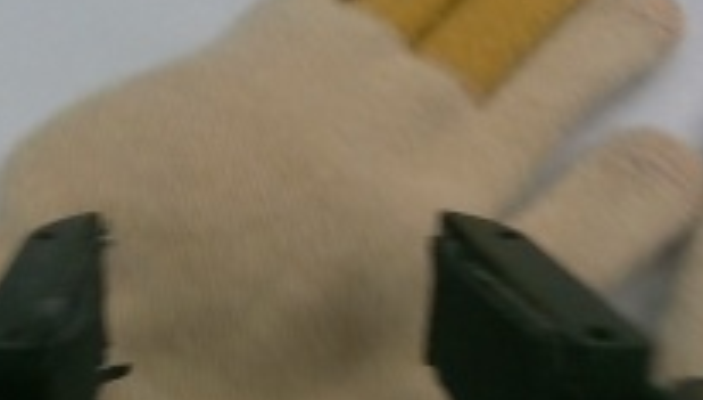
is pixel x=684, y=193 nearer to camera compared to pixel x=472, y=220
Options: Yes | No
Answer: No
is the cream glove seen at x=254, y=213 nearer to camera compared to pixel x=76, y=70
Options: Yes | No
Answer: Yes
is pixel x=469, y=227 nearer to camera compared to pixel x=148, y=141
Options: No | Yes
Answer: Yes
How much distance separates the camera from pixel x=175, y=111?
Options: 189 mm | 129 mm
Answer: 129 mm
What's the camera depth reading for pixel x=424, y=193?
Options: 1166 mm | 129 mm | 560 mm | 269 mm
Answer: 129 mm
